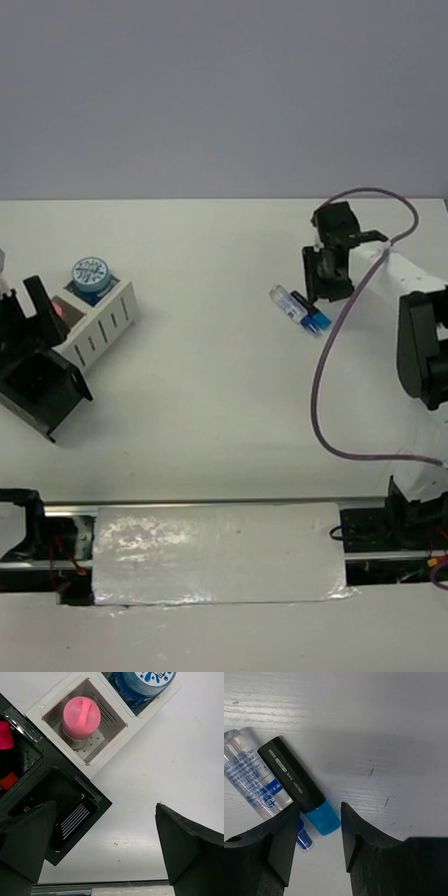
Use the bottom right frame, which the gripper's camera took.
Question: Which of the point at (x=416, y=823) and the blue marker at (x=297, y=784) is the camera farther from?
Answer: point at (x=416, y=823)

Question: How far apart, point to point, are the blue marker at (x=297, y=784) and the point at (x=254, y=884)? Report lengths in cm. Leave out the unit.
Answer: 10.3

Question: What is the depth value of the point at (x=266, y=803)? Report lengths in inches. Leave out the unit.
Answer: 6.2

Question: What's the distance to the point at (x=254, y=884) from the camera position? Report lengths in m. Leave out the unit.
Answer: 0.065

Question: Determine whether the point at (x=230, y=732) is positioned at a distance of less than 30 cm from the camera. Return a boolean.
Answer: True

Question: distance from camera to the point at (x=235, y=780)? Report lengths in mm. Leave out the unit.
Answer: 147

